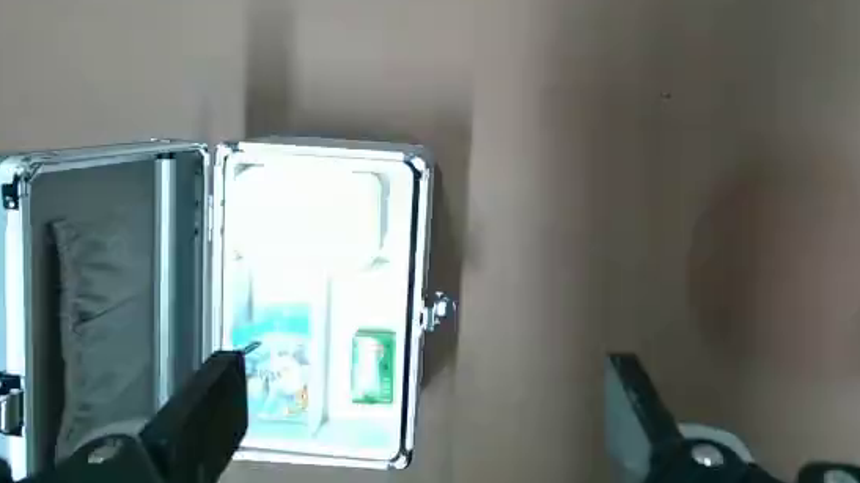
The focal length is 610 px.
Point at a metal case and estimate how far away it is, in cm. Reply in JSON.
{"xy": [335, 312], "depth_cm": 49.7}
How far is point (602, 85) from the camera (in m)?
0.569
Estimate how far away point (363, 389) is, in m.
0.498
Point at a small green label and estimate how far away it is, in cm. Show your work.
Location: (373, 353)
Endpoints: (372, 329), (372, 403)
Span in pixels = 403 - 329 = 74 px
Actual span ≈ 6.2 cm
Distance = focal length * actual span / span in pixels = 610 * 6.2 / 74 = 51.1 cm
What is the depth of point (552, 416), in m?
0.600
